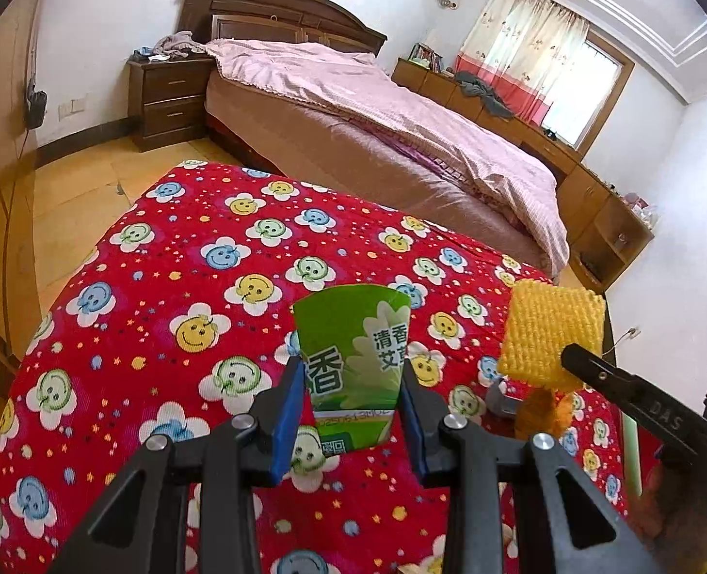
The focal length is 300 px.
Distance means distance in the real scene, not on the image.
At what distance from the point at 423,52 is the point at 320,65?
85.98 inches

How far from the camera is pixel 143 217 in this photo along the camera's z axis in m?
0.218

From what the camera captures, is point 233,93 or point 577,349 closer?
point 577,349

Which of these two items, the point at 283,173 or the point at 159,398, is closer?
the point at 159,398

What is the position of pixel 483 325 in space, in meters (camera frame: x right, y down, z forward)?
(0.127, 0.037, 0.271)

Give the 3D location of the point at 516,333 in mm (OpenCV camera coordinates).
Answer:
(116, 33, 189)

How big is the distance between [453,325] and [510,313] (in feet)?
0.212

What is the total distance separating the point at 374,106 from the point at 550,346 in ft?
3.740

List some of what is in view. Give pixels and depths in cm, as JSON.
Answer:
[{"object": "green carton", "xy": [355, 356], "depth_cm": 10.5}, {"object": "nightstand", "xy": [172, 95], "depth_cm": 110.9}, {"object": "red smiley tablecloth", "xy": [201, 308], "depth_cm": 18.3}]

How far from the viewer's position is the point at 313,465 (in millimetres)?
141

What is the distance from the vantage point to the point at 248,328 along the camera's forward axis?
18.7cm

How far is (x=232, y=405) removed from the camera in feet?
0.484

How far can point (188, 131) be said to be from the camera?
1.344m

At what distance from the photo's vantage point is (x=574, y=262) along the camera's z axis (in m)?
2.122

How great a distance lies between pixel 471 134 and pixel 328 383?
178.1cm

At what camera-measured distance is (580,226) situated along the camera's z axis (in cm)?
222.8

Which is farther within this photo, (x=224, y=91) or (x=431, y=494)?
(x=224, y=91)

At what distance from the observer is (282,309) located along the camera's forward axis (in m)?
0.208
